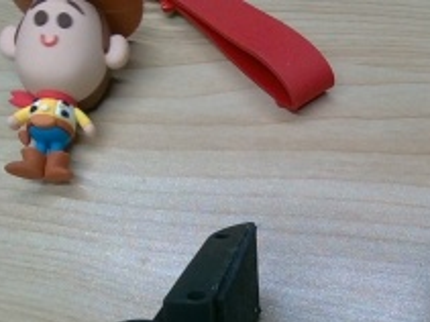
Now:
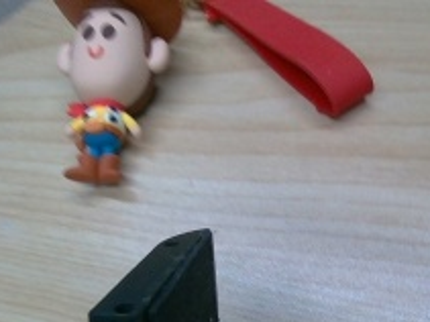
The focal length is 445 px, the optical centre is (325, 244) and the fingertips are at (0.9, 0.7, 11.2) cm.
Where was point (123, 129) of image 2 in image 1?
[74, 124]
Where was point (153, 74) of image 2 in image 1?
[110, 69]
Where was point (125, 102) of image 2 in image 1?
[77, 97]
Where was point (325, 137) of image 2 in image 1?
[285, 131]
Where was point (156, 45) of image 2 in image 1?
[114, 40]
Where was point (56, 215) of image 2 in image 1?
out of view
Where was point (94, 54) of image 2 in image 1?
[47, 43]
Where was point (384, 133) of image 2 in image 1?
[346, 127]
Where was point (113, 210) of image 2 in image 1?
[58, 210]
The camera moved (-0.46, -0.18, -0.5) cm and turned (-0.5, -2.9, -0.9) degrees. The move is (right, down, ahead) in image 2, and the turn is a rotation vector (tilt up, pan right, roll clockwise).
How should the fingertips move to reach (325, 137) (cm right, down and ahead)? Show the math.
Match in image 1: (285, 131)
Lens distortion: small
Corrected for the turn = (285, 131) rotated by (0.5, 2.9, 0.9) degrees = (309, 127)
Disparity in x = 309 − 325 = -16 px
Pixels from centre = 309 − 325 = -16 px
Depth = (focal length × move right − pixels from centre × move ahead) ÷ disparity = (445 × (-0.46) − (-16) × (-0.5)) ÷ (-16) = (-204.7 − 8) ÷ (-16) = -212.7 ÷ (-16) = 13.3 cm
Right of the camera = (x − centre x) × depth ÷ focal length = (325 − 325) × 13.3 ÷ 445 = 0.0 cm
Down from the camera = (y − centre y) × depth ÷ focal length = (137 − 244) × 13.3 ÷ 445 = -3.2 cm
From the fingertips = (right, down, depth) − fingertips = (0.0, -3.2, 13.3) − (0.9, 0.7, 11.2) = (-0.9, -3.9, 2.1) cm
Between the fingers? no
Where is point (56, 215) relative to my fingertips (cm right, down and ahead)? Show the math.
Match in image 1: out of view, so can't triangulate
Depth ≈ 13.1 cm
Right of the camera = (x − centre x) × depth ÷ focal length = (56 − 325) × 13.1 ÷ 445 = -7.9 cm
Down from the camera = (y − centre y) × depth ÷ focal length = (215 − 244) × 13.1 ÷ 445 = -0.9 cm
From the fingertips = (right, down, depth) − fingertips = (-7.9, -0.9, 13.1) − (0.9, 0.7, 11.2) = (-8.8, -1.6, 1.9) cm
Between the fingers? no
